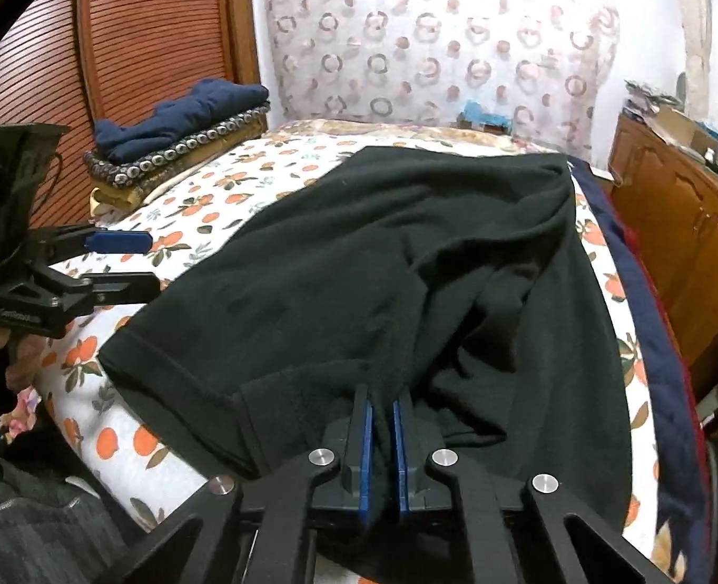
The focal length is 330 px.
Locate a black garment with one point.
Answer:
(373,280)

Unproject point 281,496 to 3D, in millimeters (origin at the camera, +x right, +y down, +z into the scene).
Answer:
(-18, 45, 62)

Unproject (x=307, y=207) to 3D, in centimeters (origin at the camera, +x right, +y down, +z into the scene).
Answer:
(-3.6, -5.9, 22.5)

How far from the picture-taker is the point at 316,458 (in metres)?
0.075

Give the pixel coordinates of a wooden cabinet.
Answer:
(700, 237)

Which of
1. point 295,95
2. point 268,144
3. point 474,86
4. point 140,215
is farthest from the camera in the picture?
point 295,95

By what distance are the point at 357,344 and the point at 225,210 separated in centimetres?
24.7

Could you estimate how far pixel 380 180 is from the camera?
0.737 feet

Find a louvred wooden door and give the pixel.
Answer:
[136, 27]

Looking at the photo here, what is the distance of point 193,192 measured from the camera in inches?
14.68

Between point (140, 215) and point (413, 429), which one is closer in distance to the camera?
point (413, 429)

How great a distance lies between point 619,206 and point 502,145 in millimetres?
927

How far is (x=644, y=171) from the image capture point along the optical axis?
1056mm

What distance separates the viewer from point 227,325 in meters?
0.170

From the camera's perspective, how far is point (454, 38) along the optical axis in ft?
4.547

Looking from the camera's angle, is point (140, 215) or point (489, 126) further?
point (489, 126)

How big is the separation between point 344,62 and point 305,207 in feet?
6.562

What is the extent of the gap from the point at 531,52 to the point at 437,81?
59.5cm

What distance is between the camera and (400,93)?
1734 mm

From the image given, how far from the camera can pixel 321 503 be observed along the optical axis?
0.209 feet
